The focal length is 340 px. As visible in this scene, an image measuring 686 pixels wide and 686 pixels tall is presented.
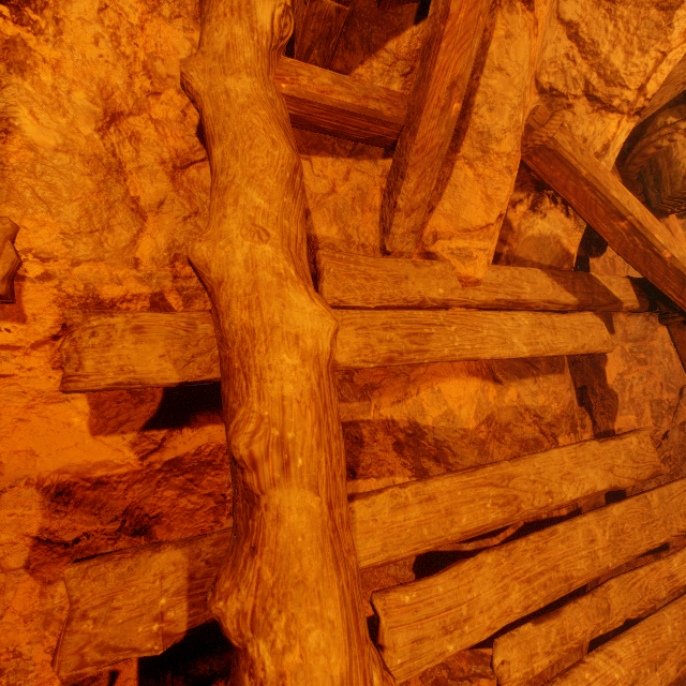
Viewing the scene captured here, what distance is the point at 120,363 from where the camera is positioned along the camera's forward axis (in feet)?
3.42

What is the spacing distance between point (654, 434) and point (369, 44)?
3.32 metres

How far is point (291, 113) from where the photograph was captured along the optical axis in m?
1.39

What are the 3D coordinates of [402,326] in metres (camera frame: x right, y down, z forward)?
(0.26, -0.07, 1.49)

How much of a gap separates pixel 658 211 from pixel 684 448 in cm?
195

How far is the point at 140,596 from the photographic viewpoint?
35.5 inches

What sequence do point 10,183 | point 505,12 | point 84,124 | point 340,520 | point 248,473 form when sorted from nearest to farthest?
point 248,473, point 340,520, point 10,183, point 84,124, point 505,12

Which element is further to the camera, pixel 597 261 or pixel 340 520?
pixel 597 261

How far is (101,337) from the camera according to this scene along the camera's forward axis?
1.04 m

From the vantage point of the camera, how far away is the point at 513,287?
6.09 feet

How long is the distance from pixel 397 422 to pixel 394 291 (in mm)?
686

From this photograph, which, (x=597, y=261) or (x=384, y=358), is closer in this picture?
(x=384, y=358)

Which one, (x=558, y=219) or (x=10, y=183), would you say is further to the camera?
(x=558, y=219)

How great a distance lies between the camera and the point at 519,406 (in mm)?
2070

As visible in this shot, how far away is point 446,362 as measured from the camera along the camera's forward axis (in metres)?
1.74

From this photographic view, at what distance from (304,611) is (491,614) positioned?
944 mm

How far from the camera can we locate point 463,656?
1788 mm

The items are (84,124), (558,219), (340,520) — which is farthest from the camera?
(558,219)

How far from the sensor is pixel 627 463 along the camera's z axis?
1783 mm

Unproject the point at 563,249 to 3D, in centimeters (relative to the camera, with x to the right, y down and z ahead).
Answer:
(138, -59, 214)

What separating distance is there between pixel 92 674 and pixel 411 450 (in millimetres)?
1437

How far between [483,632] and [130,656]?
1.14m

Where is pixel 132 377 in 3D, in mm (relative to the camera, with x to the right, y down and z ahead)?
(-646, 107, 1053)
